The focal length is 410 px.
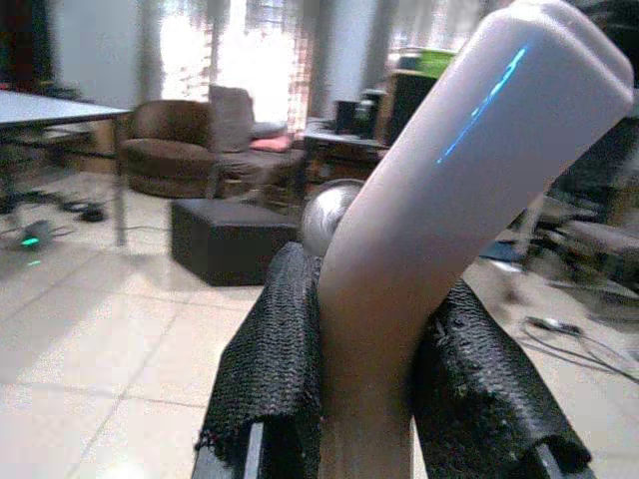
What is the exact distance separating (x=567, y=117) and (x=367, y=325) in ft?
0.146

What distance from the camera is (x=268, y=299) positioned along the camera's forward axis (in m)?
0.069

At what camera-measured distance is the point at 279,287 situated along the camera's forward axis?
72 mm

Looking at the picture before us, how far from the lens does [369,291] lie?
6.6 cm

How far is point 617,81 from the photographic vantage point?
0.198ft

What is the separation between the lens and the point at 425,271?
0.064 m

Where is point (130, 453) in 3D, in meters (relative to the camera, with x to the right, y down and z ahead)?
(-0.433, 0.496, 0.920)

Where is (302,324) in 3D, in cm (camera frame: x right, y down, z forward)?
(-0.3, 1.4, 6.3)

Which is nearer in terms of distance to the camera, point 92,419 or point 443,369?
point 443,369

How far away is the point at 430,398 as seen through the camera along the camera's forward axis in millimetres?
66

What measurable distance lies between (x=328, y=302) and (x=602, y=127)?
0.168 feet

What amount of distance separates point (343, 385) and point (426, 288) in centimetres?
2.4

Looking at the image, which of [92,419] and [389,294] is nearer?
[389,294]

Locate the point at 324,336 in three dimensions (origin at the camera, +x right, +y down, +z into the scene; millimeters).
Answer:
(1, 18, 72)

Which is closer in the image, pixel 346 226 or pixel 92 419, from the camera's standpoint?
pixel 346 226

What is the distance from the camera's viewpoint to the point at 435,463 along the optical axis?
68 millimetres

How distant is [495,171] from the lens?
0.200 ft

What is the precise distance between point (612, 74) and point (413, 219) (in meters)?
0.036

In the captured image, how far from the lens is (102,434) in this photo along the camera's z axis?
951mm
